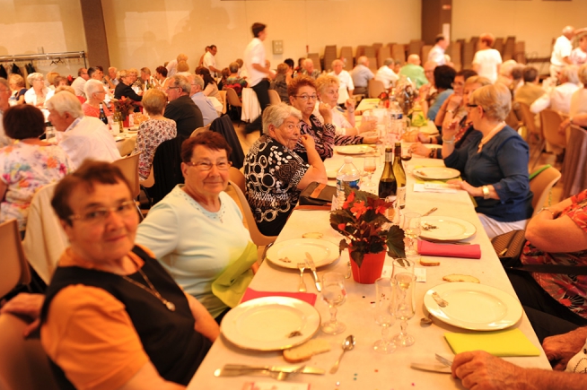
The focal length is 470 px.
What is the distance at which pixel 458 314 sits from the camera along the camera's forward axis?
1455 millimetres

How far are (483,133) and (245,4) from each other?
1157cm

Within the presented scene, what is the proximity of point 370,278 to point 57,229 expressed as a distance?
2.00 metres

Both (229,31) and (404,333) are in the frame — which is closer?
(404,333)

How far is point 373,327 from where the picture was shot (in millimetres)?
1422

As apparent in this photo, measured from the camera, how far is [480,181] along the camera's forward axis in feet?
10.1

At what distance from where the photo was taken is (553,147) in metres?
6.01

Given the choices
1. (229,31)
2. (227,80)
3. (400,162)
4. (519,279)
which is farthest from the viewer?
(229,31)

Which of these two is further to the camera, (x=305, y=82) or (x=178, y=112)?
(x=178, y=112)

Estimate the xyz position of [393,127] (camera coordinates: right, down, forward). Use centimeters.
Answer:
(85, -57, 402)

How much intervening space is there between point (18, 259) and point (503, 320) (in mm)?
2478

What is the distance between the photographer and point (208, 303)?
1.96 meters

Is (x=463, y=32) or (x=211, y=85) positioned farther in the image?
(x=463, y=32)

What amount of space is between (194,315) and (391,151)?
131 centimetres

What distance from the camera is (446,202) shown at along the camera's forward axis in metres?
2.63

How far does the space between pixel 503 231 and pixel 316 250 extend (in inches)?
61.3

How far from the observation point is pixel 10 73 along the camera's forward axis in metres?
10.8

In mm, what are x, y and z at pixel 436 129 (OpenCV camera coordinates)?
(1613, -738, 5312)

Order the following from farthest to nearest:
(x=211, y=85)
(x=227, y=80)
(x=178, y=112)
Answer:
(x=227, y=80) → (x=211, y=85) → (x=178, y=112)

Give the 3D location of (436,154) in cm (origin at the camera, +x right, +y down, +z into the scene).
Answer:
(116, -33, 381)

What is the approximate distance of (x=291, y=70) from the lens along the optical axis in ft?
34.0

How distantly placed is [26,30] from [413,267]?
12096mm

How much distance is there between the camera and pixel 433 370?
48.0 inches
